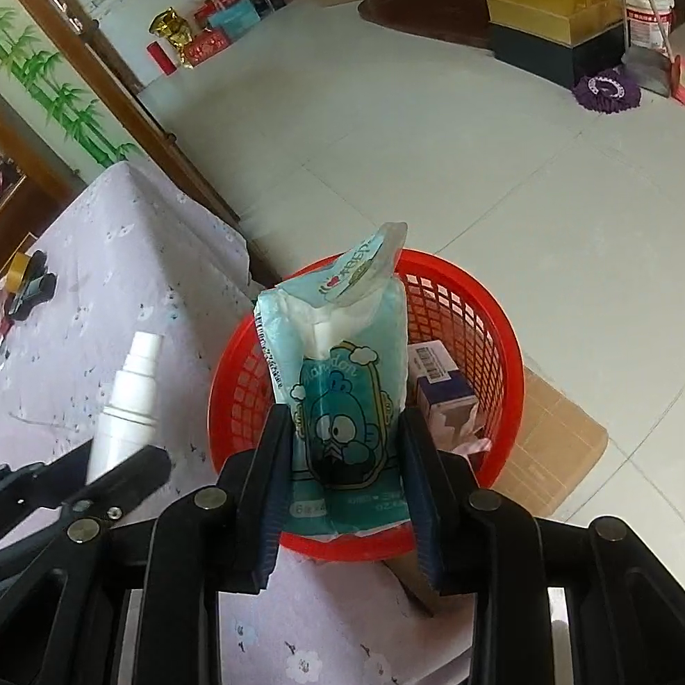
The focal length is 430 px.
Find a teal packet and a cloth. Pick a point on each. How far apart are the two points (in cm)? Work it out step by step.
Teal packet: at (332, 329), depth ≈ 11.7 cm
Cloth: at (332, 649), depth ≈ 19.2 cm
Gap in the image plane ≈ 19.5 cm
Depth gap = 19.2 - 11.7 = 7.5 cm
Straight-line distance = √(gap in the image plane² + depth gap²) = √(19.5² + 7.5²) = 20.9 cm
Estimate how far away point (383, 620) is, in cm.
23.4
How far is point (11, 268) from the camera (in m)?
0.581
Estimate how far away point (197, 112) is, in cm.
258.0
